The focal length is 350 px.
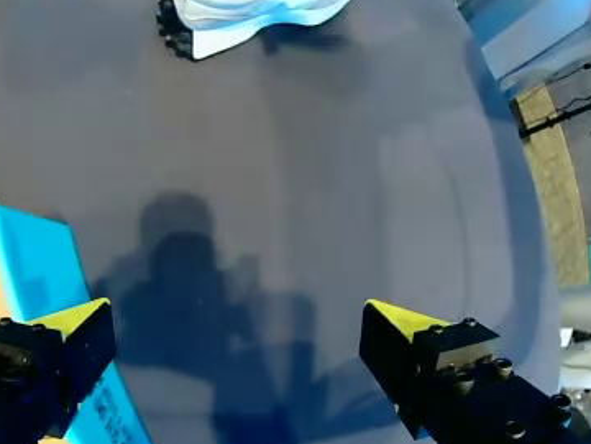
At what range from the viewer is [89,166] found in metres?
0.295

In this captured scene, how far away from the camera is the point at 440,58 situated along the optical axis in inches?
17.45

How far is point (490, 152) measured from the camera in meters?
0.454

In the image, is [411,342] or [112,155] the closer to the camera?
[411,342]

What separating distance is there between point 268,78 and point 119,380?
354 millimetres

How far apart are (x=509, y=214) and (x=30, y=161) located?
0.625 meters

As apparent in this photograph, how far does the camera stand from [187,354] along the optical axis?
12.24 inches

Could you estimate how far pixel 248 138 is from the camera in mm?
346

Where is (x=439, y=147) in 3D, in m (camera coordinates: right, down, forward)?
(0.191, -0.091, 0.421)

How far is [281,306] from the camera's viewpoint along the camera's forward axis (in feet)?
1.124

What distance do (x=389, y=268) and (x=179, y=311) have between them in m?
0.229

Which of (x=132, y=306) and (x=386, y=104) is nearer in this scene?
(x=132, y=306)

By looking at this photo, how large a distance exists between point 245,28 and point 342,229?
24.1 centimetres

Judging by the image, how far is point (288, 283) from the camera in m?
0.346

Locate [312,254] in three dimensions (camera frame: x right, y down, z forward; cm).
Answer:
(1.8, 3.3, 35.7)

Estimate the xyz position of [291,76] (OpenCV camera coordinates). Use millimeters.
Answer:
(-1, -162, 367)

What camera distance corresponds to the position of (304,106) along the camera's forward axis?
0.369 meters

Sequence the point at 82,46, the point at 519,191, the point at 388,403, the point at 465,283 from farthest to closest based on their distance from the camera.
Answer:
the point at 519,191
the point at 465,283
the point at 388,403
the point at 82,46

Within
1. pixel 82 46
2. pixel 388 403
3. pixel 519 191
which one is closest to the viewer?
pixel 82 46

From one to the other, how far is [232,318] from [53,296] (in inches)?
6.67

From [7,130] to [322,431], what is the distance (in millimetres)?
482

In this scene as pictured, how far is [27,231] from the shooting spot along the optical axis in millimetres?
191

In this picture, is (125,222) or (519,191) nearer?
(125,222)
